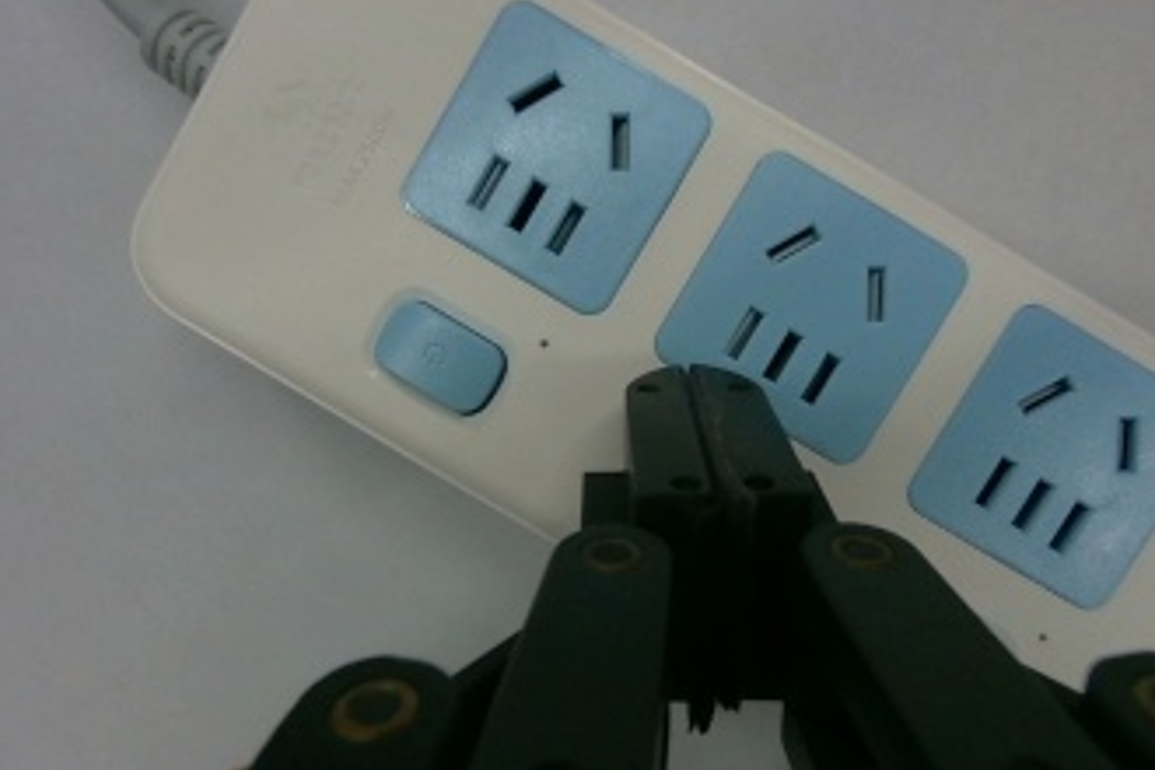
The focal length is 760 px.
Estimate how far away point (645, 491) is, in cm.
7.5
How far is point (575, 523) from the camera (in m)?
0.12
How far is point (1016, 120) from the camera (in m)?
0.14
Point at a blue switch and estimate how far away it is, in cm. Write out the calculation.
Location: (442, 358)
Edge pixels: (387, 325), (494, 392)
Apparent span = √((494 − 387)² + (392 − 325)²) = 126 px
Real span ≈ 1.8 cm
Depth = focal length × real span ÷ apparent span = 760 × 1.8 ÷ 126 = 10.9 cm
